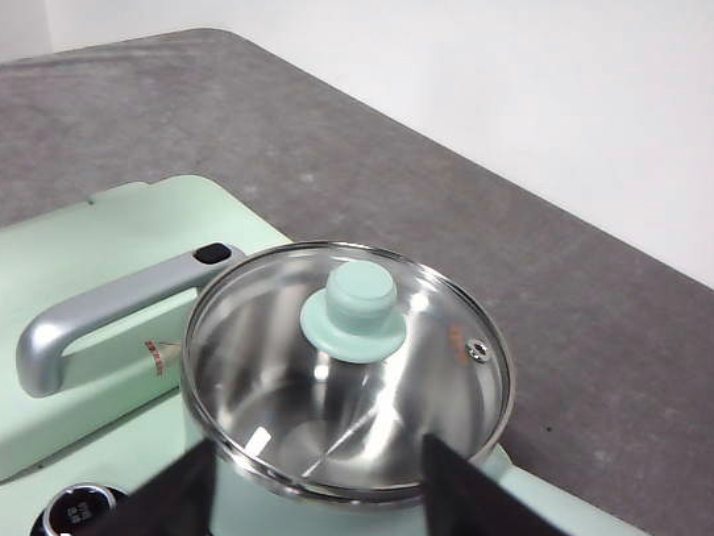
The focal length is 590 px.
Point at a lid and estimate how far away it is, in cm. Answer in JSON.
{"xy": [395, 343], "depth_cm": 26.8}
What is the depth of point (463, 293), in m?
0.317
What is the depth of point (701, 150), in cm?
56.8
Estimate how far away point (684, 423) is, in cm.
46.8
